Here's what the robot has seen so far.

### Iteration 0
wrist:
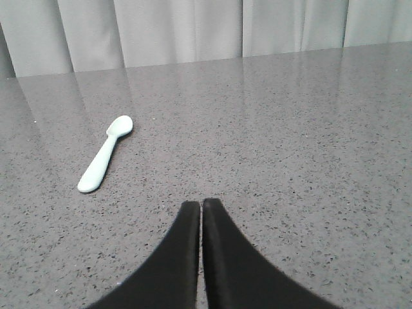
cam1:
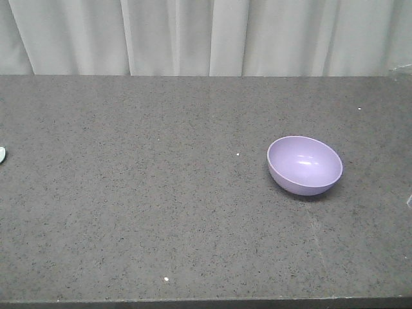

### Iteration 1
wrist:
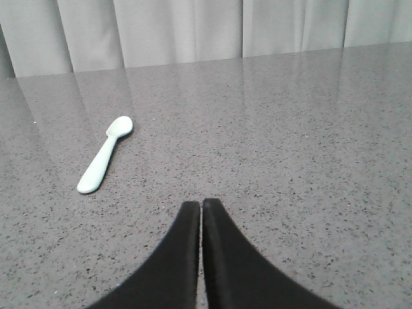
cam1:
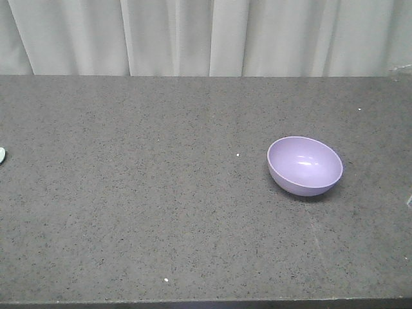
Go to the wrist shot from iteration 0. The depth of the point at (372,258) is 215 mm.
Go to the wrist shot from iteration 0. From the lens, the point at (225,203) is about 278 mm away.
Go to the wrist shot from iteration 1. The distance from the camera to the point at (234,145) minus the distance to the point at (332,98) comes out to -98 mm.
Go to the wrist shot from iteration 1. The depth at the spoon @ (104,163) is 345 mm.
